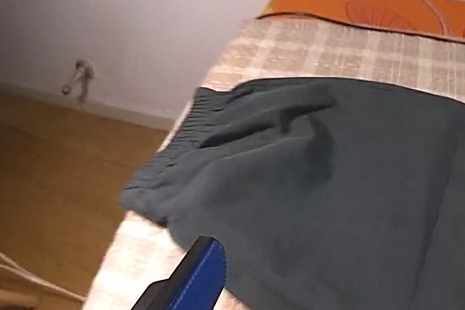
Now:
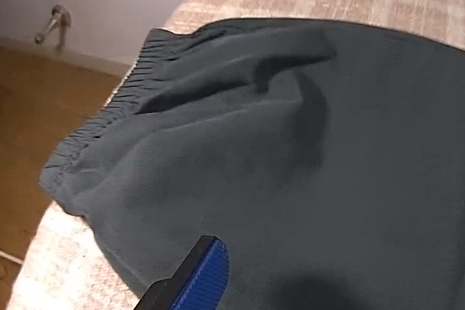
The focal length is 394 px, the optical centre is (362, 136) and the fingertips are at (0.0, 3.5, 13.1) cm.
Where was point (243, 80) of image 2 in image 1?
[272, 124]
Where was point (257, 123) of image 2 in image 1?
[284, 152]
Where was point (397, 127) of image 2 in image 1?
[381, 151]
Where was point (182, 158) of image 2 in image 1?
[235, 177]
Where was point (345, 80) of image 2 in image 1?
[344, 121]
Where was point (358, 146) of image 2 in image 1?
[354, 165]
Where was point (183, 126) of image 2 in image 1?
[234, 156]
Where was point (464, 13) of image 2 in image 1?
[431, 64]
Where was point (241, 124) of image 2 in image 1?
[273, 153]
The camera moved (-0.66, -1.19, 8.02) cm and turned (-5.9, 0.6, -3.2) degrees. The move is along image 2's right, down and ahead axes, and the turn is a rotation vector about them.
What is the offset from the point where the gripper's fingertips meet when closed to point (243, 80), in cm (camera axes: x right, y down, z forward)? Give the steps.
Same point in image 1: (272, 124)
Lens distortion: too large to triangulate
Estimated depth ≈ 17.1 cm
Right of the camera ≈ -5.4 cm
Down from the camera ≈ -2.5 cm
Offset = (right, down, depth) − fingertips = (-5.4, -2.5, 17.1) − (0.0, 3.5, 13.1) = (-5.4, -6.0, 4.0) cm
Between the fingers? no
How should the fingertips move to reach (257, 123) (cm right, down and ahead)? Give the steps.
Same point in image 1: (284, 152)
Lens distortion: too large to triangulate
Estimated depth ≈ 15.9 cm
Right of the camera ≈ -4.4 cm
Down from the camera ≈ -0.6 cm
Offset = (right, down, depth) − fingertips = (-4.4, -0.6, 15.9) − (0.0, 3.5, 13.1) = (-4.4, -4.1, 2.8) cm
Between the fingers? no
